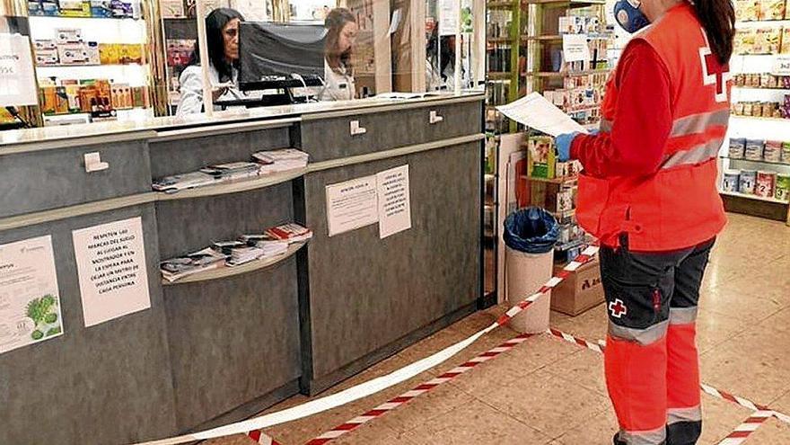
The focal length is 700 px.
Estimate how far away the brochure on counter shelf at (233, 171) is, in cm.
267.4
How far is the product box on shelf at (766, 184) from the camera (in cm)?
628.5
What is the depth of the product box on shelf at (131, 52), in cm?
521.1
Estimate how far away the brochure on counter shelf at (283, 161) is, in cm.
283.0
